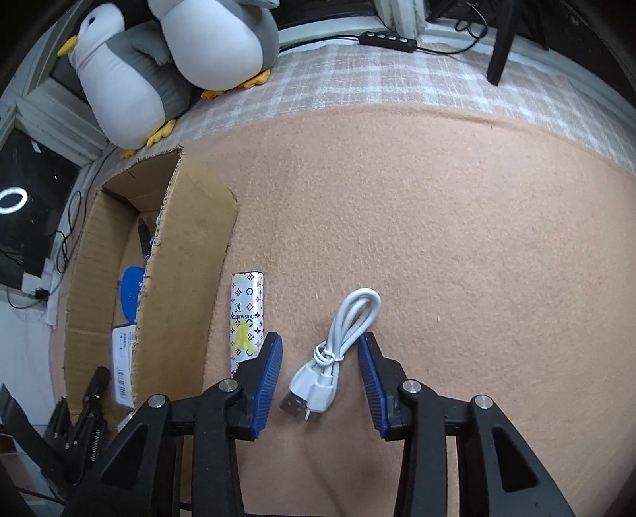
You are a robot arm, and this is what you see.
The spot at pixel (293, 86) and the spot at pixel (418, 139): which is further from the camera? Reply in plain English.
Looking at the spot at pixel (293, 86) and the spot at pixel (418, 139), the one further back is the spot at pixel (293, 86).
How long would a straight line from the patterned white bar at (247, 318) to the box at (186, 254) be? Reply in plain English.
The patterned white bar at (247, 318) and the box at (186, 254) sit about 5.1 centimetres from each other.
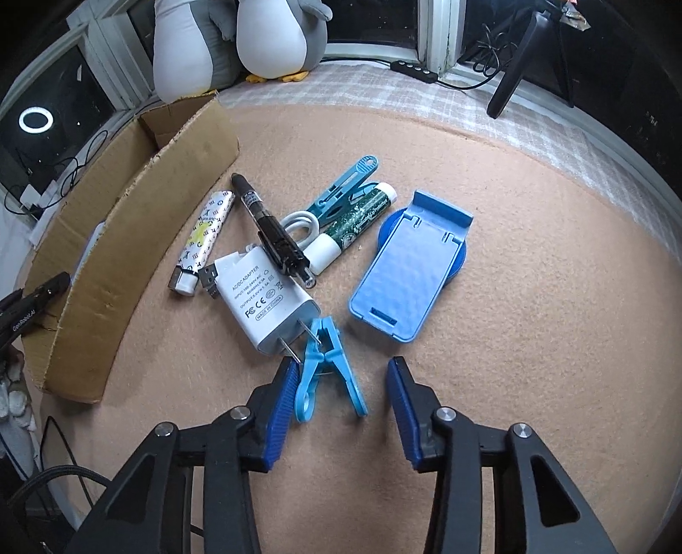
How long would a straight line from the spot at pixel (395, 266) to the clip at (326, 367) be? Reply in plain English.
The spot at pixel (395, 266) and the clip at (326, 367) sit about 6.0 centimetres from each other.
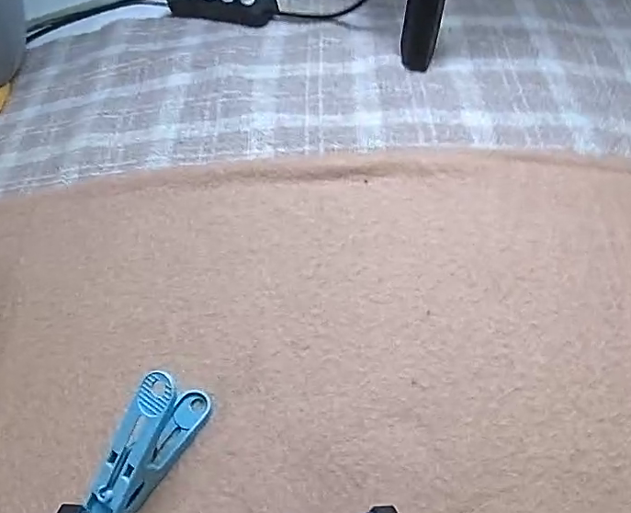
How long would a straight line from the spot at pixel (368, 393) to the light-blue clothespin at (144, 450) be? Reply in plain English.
The spot at pixel (368, 393) and the light-blue clothespin at (144, 450) sit about 7.3 centimetres from each other.
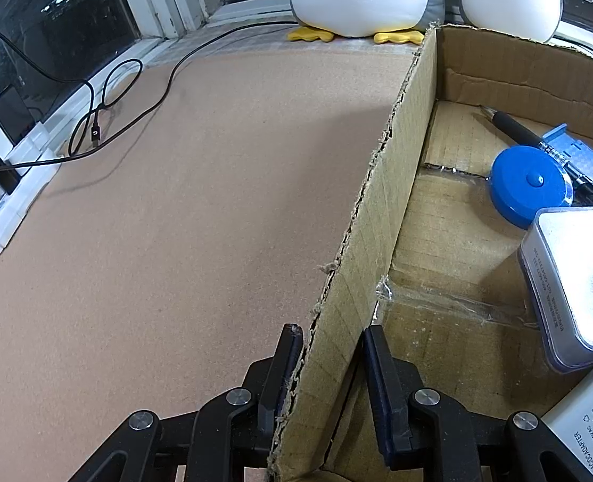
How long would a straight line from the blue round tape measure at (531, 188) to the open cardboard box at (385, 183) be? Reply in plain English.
The blue round tape measure at (531, 188) and the open cardboard box at (385, 183) sit about 8.9 centimetres from each other.
